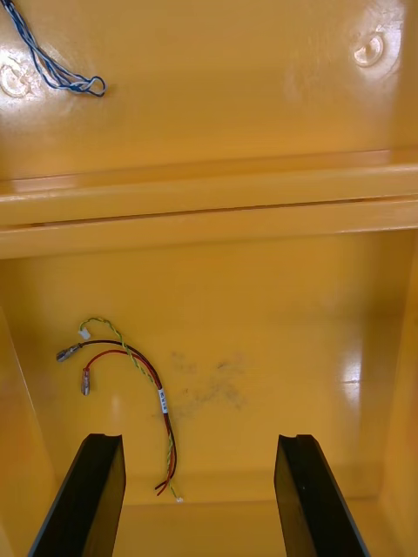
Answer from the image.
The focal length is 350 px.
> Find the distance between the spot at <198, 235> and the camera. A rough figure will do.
17 centimetres
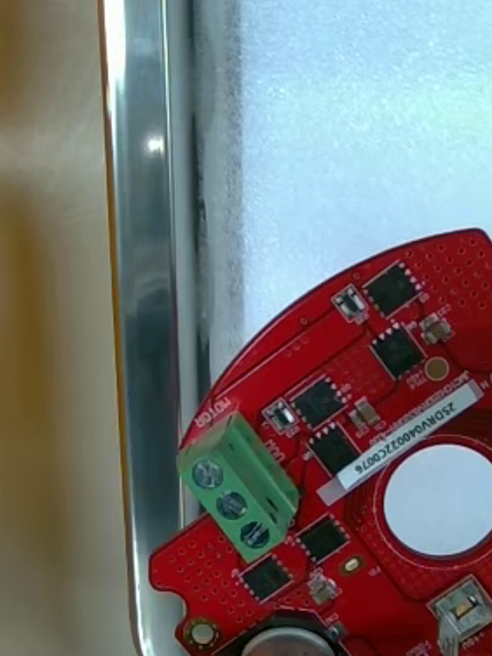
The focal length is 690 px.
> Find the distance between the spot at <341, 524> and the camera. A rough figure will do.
11 centimetres
